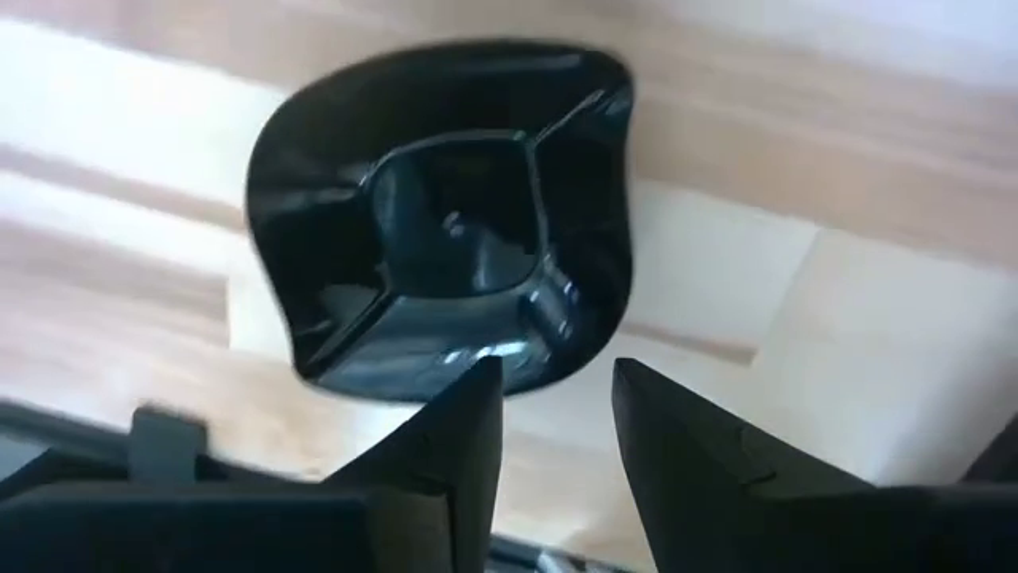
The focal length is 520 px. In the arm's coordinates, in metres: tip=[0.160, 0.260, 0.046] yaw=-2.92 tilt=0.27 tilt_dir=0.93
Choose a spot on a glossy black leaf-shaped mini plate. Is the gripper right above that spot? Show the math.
Glossy black leaf-shaped mini plate: at (439, 220)
Spot straight below the gripper: (571, 313)
Gap right in the picture ≈ -0.033 m
Gap up in the picture ≈ 0.024 m
Picture right, in the arm's axes = (cos(yaw), sin(yaw)) = (cos(-2.92), sin(-2.92)) = (-0.976, -0.220)
Picture up, in the arm's axes = (-sin(yaw), cos(yaw)) = (0.220, -0.976)
Move = gap right × picture right + gap up × picture up = -0.033 × (-0.976, -0.220) + 0.024 × (0.220, -0.976) = (0.037, -0.016) m
Target = tip + move = (0.160, 0.260) + (0.037, -0.016) = (0.197, 0.244) m
Distance to move = √(0.037² + (-0.016)²) = 0.040 m
Lined up (within 0.02 m)? 0.040 ≥ 0.02, so no
